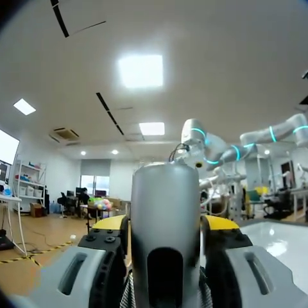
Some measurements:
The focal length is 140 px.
Operator: Kindly provide the distance between the spot at (197, 268) and the probe at (165, 193).
Robot: 0.06 m
Operator: Let me check the distance from the spot at (126, 90) to the spot at (251, 150).
Robot: 2.16 m
Operator: Of the spot at (185, 46) and the probe at (165, 193), which one is farther from the camera?
Robot: The spot at (185, 46)
Operator: Need the closer of the spot at (251, 150) and the spot at (97, 105) to the camera.
Robot: The spot at (251, 150)
Operator: What's the as-the-crow-flies distance from the spot at (118, 154) to the spot at (97, 105)?
Robot: 2.75 m
